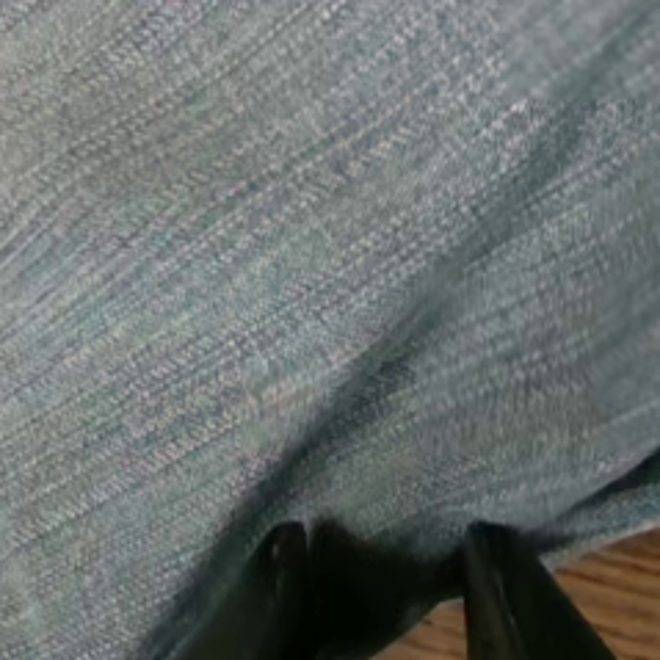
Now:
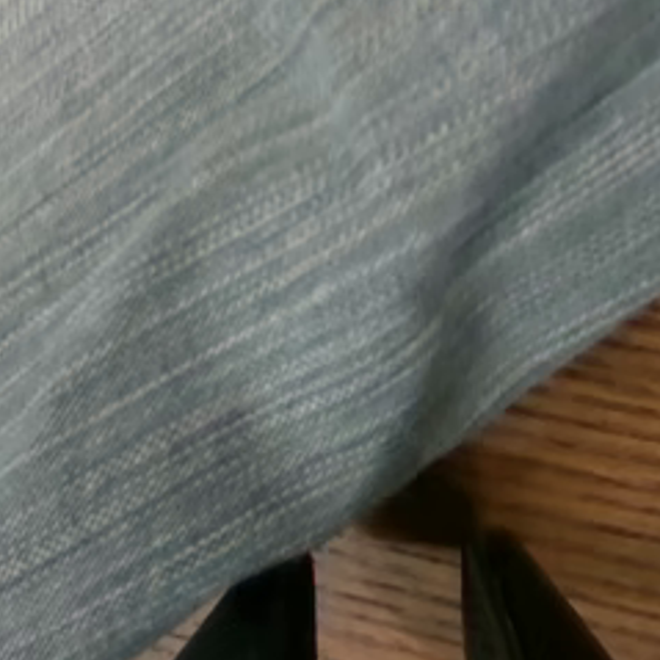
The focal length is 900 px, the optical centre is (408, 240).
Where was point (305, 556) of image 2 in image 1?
on the gripper
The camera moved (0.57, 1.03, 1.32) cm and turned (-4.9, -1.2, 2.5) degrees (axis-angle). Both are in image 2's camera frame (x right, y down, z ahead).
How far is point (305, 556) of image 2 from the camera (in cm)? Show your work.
In image 1: it moves with the camera, so can't triangulate
Depth by eye ≈ 8.4 cm
